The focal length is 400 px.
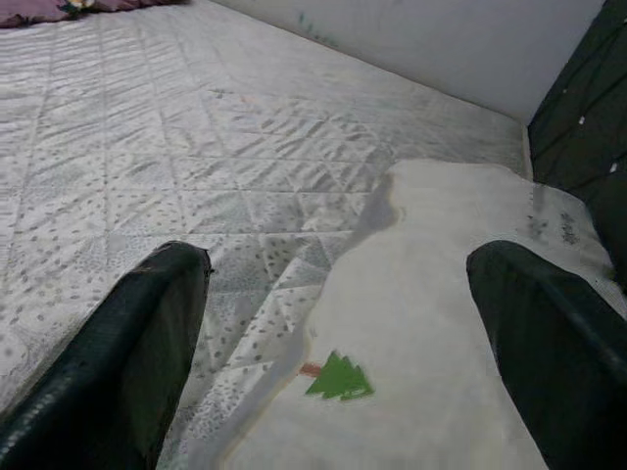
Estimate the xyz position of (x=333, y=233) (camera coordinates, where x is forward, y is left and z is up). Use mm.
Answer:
(624, -30, -4)

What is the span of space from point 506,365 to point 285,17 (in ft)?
5.041

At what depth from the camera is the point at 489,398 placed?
10.63 inches

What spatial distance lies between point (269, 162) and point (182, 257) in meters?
0.662

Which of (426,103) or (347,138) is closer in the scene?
(347,138)

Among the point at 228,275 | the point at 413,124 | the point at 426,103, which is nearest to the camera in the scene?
the point at 228,275

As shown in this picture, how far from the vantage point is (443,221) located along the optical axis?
42.3 centimetres

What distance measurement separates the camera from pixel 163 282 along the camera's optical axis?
2.89 inches

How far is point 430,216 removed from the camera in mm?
435

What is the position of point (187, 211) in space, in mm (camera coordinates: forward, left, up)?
(581, 184, 28)

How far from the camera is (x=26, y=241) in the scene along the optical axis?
0.477 meters

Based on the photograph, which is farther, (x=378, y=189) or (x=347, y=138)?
(x=347, y=138)

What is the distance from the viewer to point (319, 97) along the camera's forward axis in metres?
1.020

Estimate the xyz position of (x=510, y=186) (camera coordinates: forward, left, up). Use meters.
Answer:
(0.501, -0.247, 0.056)

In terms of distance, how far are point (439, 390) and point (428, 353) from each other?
0.091 feet

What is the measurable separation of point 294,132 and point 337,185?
189mm

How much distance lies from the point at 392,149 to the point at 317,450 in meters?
0.729

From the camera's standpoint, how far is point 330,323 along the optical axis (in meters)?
0.348

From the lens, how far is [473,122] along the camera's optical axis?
113.6 centimetres

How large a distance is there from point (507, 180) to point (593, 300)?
0.498 metres

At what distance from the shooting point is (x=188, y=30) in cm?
116.2

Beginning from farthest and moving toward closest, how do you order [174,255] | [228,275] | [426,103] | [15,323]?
1. [426,103]
2. [228,275]
3. [15,323]
4. [174,255]

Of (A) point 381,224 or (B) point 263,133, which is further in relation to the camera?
(B) point 263,133
